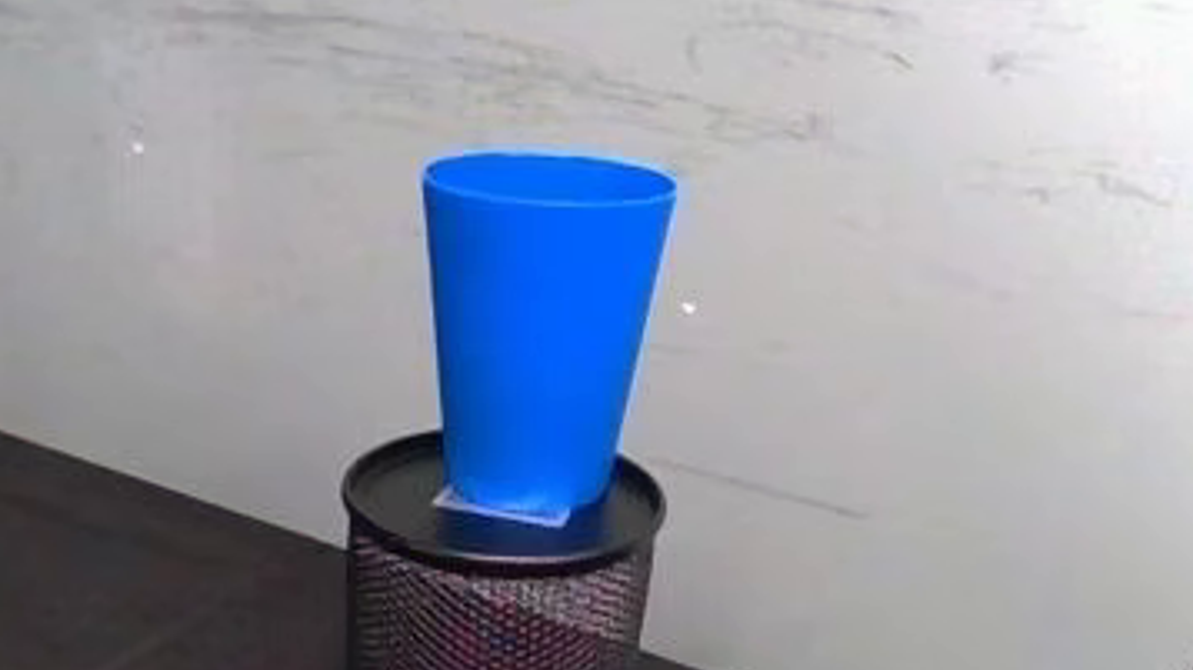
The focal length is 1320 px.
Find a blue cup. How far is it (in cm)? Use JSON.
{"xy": [541, 238], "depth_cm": 29.7}
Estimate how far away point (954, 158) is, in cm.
58.8
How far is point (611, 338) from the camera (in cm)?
31.4
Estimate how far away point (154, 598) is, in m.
0.479
